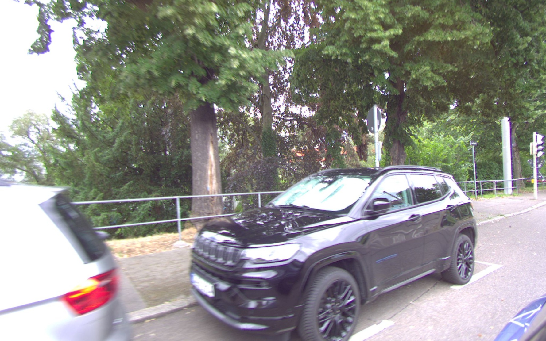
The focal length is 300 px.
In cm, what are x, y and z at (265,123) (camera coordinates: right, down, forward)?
(-33, -209, 1397)

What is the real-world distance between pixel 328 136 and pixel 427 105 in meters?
4.08

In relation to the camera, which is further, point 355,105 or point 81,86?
point 355,105

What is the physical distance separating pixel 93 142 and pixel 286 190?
49.1ft

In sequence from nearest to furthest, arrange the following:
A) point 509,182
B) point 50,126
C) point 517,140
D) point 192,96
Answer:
point 192,96
point 50,126
point 509,182
point 517,140

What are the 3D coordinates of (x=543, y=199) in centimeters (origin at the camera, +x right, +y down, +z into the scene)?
(1342, 138, 1498)

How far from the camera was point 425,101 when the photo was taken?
11.6 m

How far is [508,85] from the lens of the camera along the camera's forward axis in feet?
37.5

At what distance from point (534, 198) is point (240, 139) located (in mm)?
15781

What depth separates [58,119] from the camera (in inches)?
598

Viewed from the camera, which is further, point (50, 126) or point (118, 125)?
point (50, 126)

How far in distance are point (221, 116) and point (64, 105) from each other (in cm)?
931

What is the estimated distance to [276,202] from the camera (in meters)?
4.01

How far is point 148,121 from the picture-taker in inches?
589

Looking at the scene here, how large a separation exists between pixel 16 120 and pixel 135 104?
24.8 m

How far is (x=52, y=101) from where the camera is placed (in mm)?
15247

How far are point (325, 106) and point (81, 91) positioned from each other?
31.1 feet

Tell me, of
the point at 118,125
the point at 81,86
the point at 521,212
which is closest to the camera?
the point at 81,86

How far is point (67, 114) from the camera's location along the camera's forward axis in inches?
670

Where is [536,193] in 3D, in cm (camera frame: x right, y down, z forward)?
(1642, 137, 1888)

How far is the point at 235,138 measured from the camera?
53.4 feet

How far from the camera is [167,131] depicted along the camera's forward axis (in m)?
13.6

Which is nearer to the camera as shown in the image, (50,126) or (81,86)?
(81,86)
